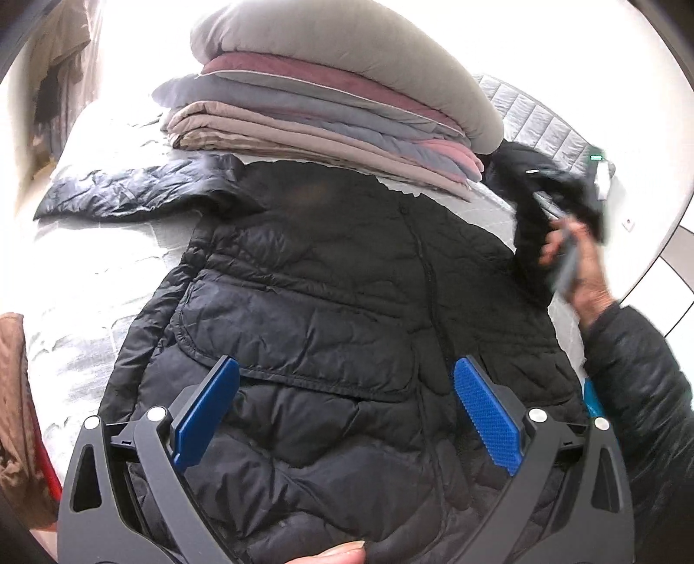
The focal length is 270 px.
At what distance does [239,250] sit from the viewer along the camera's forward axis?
0.255 m

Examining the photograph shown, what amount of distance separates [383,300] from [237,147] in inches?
18.25

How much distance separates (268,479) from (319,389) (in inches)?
2.87

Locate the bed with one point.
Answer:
(87, 281)

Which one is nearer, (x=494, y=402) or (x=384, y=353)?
(x=494, y=402)

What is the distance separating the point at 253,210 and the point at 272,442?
0.250 metres

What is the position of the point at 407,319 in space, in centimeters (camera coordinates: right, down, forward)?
(6.6, 4.0, 27.5)

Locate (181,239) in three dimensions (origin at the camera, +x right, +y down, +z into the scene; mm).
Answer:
(-187, -49, 261)

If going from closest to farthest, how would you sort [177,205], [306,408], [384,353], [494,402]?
[494,402] < [306,408] < [384,353] < [177,205]

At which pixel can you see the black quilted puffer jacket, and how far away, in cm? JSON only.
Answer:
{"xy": [330, 312], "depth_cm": 22.8}

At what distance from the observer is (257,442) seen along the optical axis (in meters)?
0.136

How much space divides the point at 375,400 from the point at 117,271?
0.272 m

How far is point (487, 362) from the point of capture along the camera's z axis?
0.268m

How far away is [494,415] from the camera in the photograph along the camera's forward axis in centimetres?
7.1

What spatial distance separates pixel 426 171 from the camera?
67.6cm

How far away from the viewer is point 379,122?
0.587m

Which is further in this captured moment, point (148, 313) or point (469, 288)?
point (469, 288)

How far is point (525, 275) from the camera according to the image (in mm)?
411

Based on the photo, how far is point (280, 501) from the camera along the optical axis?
112 millimetres
